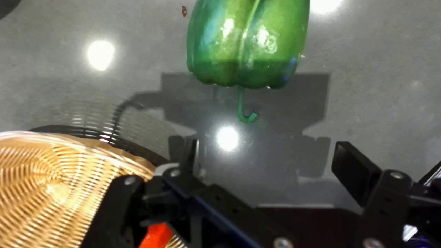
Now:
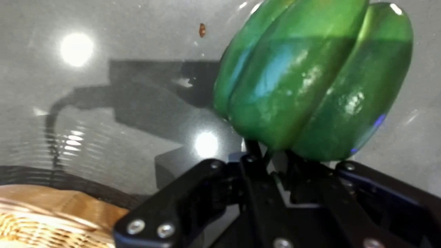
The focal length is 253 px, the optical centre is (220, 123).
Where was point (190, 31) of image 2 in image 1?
[175, 12]
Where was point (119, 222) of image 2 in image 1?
on the gripper
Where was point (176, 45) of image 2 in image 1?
[166, 24]
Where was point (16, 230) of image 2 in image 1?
[65, 175]
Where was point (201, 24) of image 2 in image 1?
[182, 6]
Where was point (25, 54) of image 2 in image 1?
[61, 41]
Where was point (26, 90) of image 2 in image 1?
[64, 68]
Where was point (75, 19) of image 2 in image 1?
[93, 12]
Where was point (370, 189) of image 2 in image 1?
on the gripper
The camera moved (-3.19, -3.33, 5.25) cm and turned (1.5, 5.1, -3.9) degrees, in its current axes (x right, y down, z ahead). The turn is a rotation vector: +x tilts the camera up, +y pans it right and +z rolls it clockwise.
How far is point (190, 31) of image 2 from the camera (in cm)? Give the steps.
Match in image 1: (175, 12)
Lens distortion: small
With the camera's turn undone = (175, 12) rotated by (-1.5, -5.1, 3.9) degrees = (160, 14)
Disparity in x = 160 - 190 = -30 px
Pixels from centre = 160 - 220 = -60 px
Depth = (focal length · move right - pixels from centre · move ahead) / disparity = (253 · (-3.19) - (-60) · 5.25) / (-30) = (-807.07 - (-315)) / (-30) = -492.07 / (-30) = 16.4 cm
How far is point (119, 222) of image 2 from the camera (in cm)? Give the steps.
Match in image 1: it moves with the camera, so can't triangulate
Depth ≈ 8.5 cm
